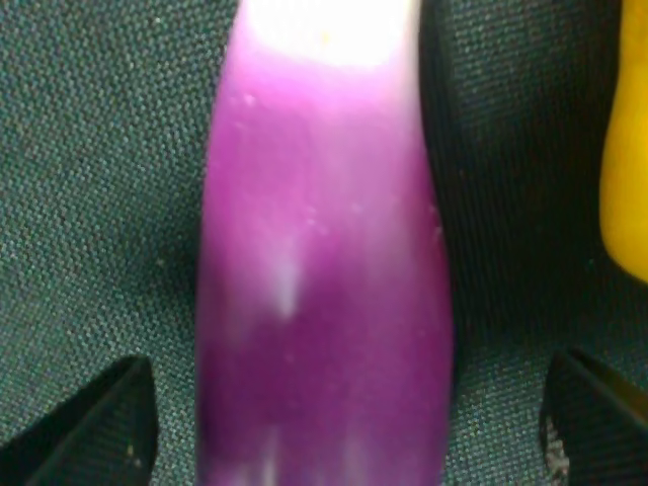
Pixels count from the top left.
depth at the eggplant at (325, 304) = 0.10 m.
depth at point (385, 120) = 0.11 m.
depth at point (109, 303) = 0.14 m.
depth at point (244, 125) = 0.10 m.
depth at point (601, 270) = 0.15 m.
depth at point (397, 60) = 0.11 m.
